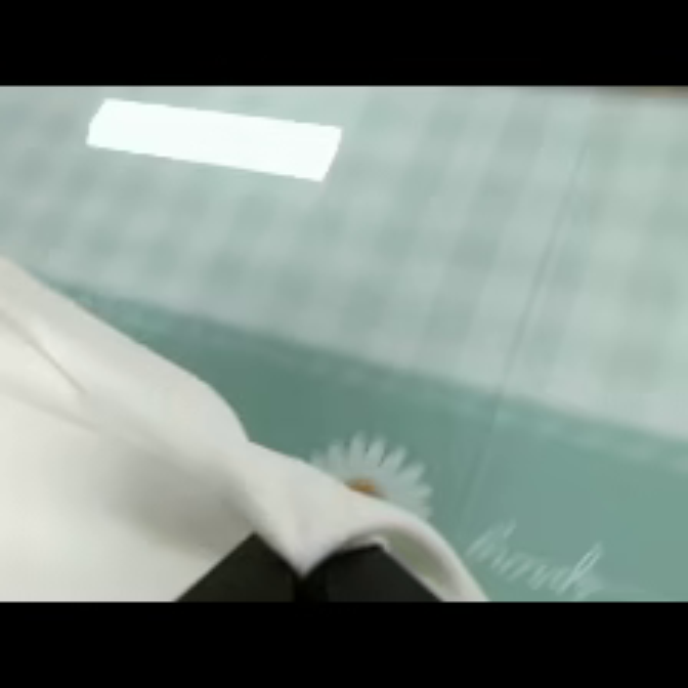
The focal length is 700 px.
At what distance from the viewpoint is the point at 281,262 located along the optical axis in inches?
27.80

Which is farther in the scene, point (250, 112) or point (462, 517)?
point (250, 112)

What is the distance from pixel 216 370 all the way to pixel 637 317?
14.81 inches

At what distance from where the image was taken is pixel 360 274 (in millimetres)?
677

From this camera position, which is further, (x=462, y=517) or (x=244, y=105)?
(x=244, y=105)

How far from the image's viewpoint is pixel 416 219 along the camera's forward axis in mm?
685

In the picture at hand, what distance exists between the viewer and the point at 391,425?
615 mm

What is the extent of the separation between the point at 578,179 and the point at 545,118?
2.99 inches

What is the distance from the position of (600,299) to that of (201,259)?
387 mm

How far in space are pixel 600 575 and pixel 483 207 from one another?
1.139ft

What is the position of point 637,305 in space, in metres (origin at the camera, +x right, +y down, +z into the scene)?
(0.285, -0.065, 0.595)

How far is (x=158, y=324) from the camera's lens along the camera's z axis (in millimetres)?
718

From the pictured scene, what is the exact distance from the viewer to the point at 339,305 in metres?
0.671

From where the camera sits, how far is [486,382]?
1.988 feet

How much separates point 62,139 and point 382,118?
15.34 inches

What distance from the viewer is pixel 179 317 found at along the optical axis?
0.714m

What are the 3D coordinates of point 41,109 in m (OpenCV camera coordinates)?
(-0.320, -0.340, 0.879)

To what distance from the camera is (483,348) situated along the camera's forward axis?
61.8 centimetres

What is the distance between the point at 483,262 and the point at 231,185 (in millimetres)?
284

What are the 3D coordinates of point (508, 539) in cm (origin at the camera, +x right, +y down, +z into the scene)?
(16.4, 12.3, 55.1)
